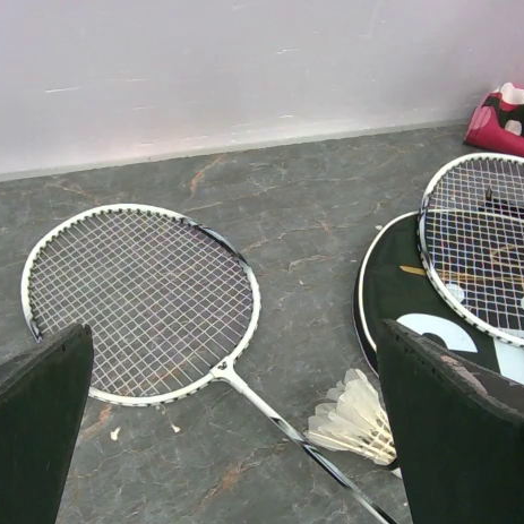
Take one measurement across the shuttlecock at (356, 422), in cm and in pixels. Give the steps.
True size ≈ 5.0 cm
Edge pixels: (348, 450), (369, 382)
Size in pixels = √((369 - 348)² + (450 - 382)²) = 71 px
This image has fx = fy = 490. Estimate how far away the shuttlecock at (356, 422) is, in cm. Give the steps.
Distance from the camera = focal length × true size / size in pixels = 490 × 5.0 / 71 = 34.5 cm
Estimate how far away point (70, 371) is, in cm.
12.8
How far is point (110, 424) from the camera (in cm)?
38.6
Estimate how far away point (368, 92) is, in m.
0.59
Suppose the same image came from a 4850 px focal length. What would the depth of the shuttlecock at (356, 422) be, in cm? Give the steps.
Distance from the camera = focal length × true size / size in pixels = 4850 × 5.0 / 71 = 341.5 cm
